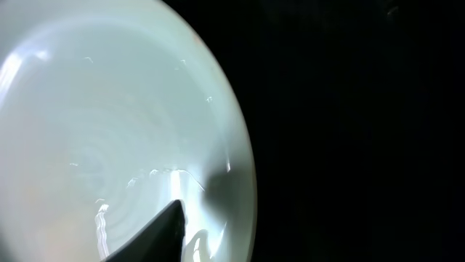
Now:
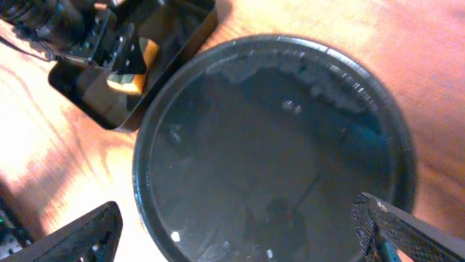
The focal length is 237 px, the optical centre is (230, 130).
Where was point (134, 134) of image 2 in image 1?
out of view
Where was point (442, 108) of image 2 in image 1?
out of view
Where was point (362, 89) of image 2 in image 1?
out of view
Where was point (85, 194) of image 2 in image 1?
out of view
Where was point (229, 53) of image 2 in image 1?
out of view
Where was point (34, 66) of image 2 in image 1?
out of view
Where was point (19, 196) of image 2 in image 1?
out of view
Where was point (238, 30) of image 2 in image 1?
out of view
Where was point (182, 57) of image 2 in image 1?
out of view
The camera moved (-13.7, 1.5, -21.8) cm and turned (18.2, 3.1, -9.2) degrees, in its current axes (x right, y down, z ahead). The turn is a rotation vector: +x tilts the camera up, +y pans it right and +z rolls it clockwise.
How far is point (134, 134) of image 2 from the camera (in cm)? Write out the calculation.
Match in image 1: out of view, so can't triangulate
Depth ≈ 38.7 cm
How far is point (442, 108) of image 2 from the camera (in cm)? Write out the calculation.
Match in image 1: out of view, so can't triangulate
Depth ≈ 30.5 cm
